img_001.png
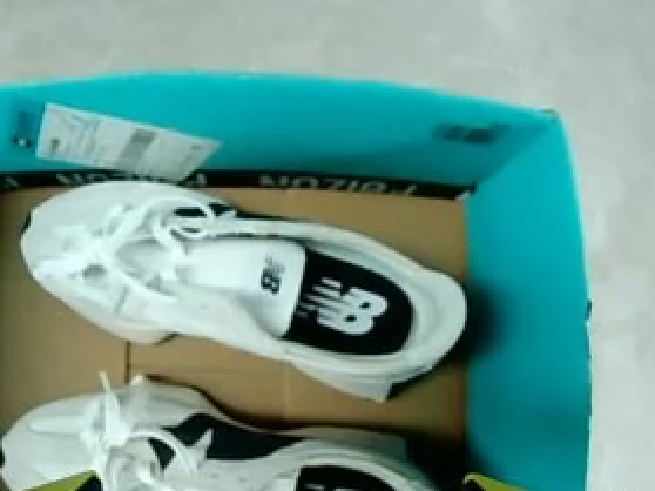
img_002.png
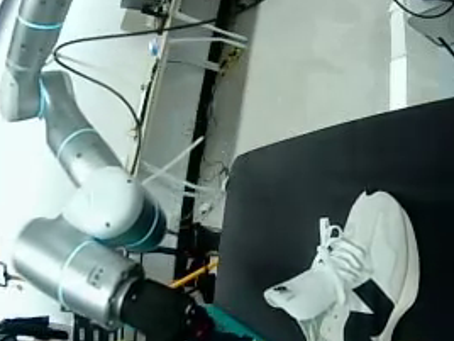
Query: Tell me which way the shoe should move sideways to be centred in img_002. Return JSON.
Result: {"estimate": "left"}
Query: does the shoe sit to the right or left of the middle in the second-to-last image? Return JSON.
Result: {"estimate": "left"}
